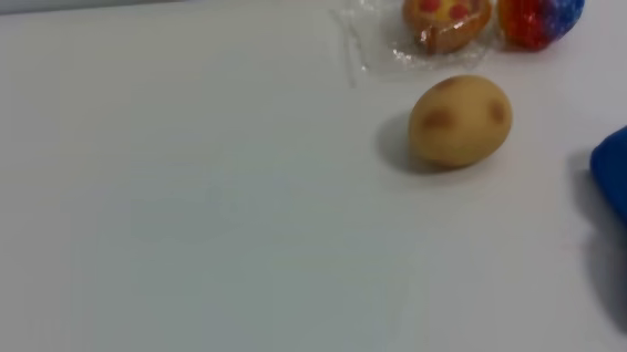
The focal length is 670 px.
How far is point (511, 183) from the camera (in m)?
0.481
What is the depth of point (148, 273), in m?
0.439
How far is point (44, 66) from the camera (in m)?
0.595
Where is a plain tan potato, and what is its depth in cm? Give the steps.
Position in the image: (461, 118)
Edge pixels: (410, 121), (512, 121)
Apparent span = 512 − 410 = 102 px
True span ≈ 6.8 cm
Distance = focal length × true span ÷ apparent span = 670 × 6.8 ÷ 102 = 44.7 cm
